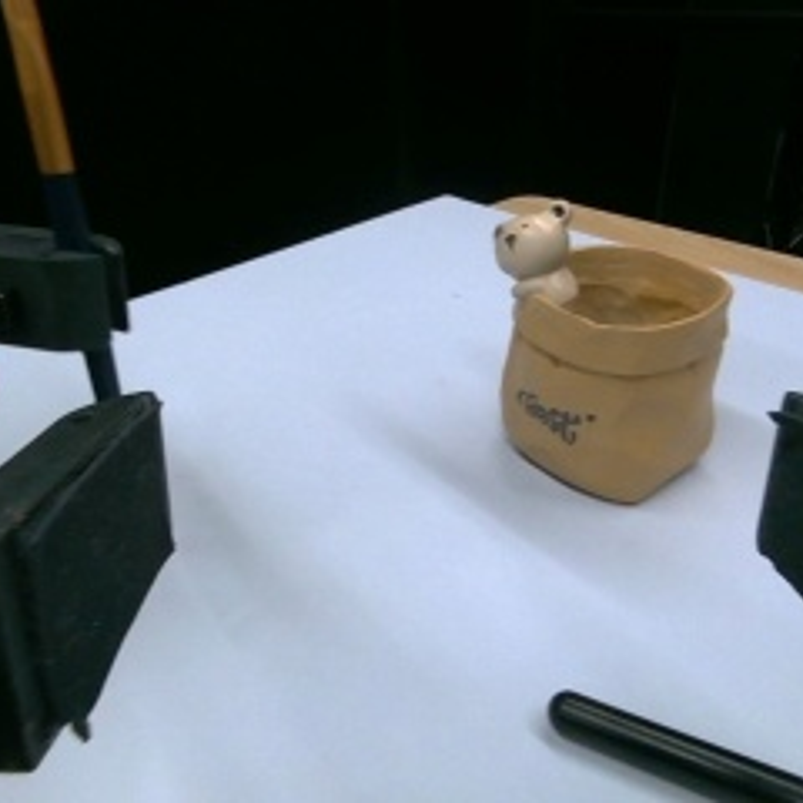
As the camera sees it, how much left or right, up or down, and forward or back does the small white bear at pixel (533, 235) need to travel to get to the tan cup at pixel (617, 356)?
right 26 millimeters / down 44 millimeters / back 14 millimeters

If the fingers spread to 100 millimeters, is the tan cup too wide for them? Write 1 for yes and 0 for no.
0

